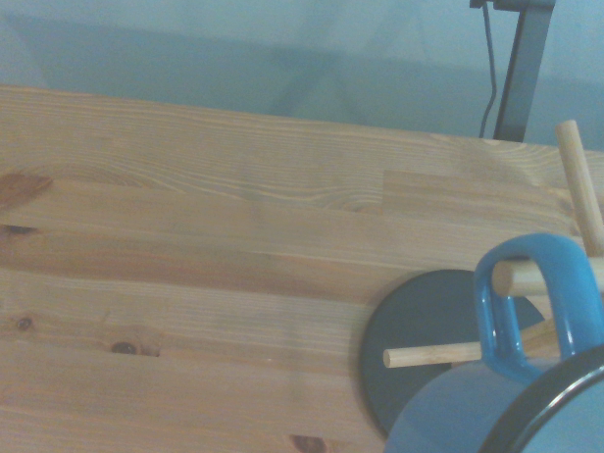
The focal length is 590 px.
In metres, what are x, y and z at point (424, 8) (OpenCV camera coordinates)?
(0.161, -0.288, 0.793)

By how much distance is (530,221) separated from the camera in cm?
51.7

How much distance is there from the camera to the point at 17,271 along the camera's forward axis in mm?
470

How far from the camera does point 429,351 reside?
0.327 meters

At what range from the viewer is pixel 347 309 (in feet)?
1.562

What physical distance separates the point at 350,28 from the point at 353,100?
6.05 inches

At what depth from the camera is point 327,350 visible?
1.520 ft

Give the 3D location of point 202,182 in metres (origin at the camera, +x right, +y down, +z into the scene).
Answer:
(-0.085, -0.037, 0.508)

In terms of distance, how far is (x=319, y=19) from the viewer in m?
0.828

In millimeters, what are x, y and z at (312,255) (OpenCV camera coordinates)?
(9, 24, 491)

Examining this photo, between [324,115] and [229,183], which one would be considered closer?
[229,183]

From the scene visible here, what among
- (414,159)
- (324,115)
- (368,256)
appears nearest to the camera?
(368,256)

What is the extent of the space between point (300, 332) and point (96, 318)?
15.9cm

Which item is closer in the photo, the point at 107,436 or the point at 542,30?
the point at 107,436

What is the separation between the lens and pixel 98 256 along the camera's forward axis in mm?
478

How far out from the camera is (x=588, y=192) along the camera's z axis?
272 mm

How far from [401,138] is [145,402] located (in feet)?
1.014

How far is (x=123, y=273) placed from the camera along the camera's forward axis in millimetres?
475

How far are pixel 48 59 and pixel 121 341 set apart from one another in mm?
684

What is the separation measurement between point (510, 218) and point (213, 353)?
276mm

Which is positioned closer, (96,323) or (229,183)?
(96,323)

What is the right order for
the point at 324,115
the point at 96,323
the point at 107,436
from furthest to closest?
the point at 324,115
the point at 96,323
the point at 107,436

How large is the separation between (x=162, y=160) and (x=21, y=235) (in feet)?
0.421
